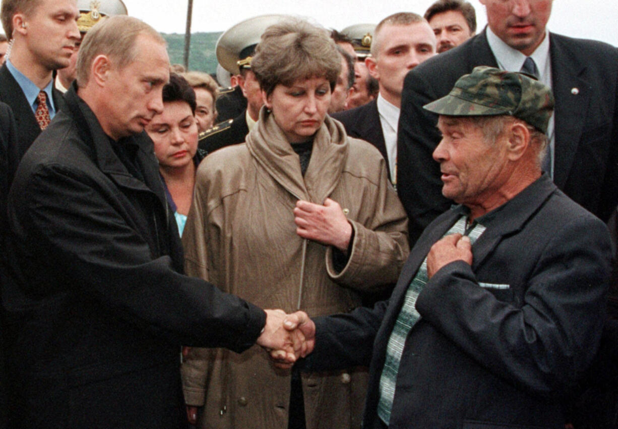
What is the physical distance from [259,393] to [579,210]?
1621mm

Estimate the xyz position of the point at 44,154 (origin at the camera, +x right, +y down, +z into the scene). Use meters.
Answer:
(-0.96, -0.22, 2.65)

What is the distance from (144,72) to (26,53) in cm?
163

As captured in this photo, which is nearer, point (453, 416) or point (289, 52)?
point (453, 416)

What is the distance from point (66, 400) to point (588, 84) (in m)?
2.45

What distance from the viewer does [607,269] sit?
223 cm

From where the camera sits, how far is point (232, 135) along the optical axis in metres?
4.76

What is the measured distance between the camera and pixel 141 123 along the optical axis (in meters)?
2.98

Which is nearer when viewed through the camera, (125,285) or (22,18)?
(125,285)

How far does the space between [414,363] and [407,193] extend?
1.04m

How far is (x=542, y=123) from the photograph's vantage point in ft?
8.05

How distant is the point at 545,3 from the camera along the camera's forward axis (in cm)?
307

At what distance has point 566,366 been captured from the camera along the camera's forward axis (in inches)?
87.0

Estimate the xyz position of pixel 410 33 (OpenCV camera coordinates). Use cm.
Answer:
(66, -118, 475)

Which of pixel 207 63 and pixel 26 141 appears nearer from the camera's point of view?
pixel 26 141

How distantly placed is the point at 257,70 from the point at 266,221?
0.74 meters

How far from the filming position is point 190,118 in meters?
4.08

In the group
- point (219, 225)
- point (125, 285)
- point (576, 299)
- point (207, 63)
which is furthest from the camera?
point (207, 63)

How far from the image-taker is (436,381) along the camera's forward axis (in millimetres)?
2385

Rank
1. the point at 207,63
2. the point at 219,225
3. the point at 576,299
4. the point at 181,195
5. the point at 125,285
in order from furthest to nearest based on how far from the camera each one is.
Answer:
the point at 207,63 → the point at 181,195 → the point at 219,225 → the point at 125,285 → the point at 576,299

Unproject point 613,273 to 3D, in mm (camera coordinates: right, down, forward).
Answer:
(1393, 271, 3346)

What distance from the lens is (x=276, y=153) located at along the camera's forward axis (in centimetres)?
330

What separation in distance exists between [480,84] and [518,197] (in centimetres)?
40
